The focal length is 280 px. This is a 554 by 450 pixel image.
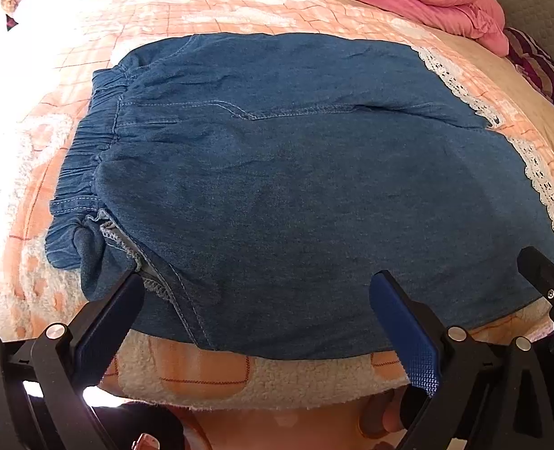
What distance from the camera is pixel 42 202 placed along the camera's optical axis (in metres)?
0.144

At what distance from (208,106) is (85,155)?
0.336 ft

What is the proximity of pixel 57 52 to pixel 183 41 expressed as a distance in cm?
23.3

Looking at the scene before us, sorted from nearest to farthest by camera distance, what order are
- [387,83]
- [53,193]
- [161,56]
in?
1. [53,193]
2. [161,56]
3. [387,83]

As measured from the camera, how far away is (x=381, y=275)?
0.102 metres

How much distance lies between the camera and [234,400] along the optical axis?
13.4 centimetres

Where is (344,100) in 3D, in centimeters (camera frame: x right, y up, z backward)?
(6.0, 10.5, -21.8)

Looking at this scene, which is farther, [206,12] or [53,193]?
[206,12]

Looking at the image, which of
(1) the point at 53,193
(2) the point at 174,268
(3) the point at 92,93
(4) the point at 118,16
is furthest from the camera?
(4) the point at 118,16

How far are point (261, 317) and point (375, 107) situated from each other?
20.3cm

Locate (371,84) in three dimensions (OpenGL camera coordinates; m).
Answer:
(0.097, 0.138, -0.242)

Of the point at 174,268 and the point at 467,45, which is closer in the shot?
the point at 174,268

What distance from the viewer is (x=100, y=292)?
0.112 m

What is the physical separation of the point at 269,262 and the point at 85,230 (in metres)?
0.097

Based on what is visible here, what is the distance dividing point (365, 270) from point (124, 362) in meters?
0.146

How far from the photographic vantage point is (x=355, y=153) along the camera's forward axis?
0.631ft

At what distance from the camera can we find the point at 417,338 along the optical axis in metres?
0.074

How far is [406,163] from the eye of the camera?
196 millimetres

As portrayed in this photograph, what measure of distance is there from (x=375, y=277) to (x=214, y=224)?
8.0 cm

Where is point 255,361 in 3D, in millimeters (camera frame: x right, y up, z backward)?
(-10, -75, -138)

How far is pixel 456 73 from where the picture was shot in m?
0.367

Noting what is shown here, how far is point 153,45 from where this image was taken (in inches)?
8.83

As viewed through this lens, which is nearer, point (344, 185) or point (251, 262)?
point (251, 262)
